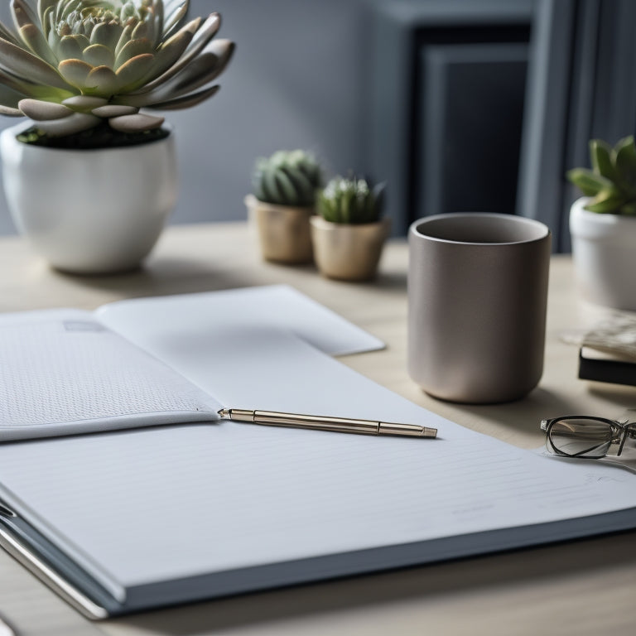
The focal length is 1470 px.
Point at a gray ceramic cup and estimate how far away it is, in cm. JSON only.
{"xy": [478, 305], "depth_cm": 86.3}
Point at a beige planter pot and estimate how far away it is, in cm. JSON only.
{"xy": [348, 248], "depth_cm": 113.9}
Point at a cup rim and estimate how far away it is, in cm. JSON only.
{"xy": [479, 215], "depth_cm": 92.0}
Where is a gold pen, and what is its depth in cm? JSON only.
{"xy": [326, 423], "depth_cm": 82.4}
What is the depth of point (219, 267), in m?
1.206
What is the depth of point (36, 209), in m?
1.118
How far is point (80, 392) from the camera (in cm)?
84.9
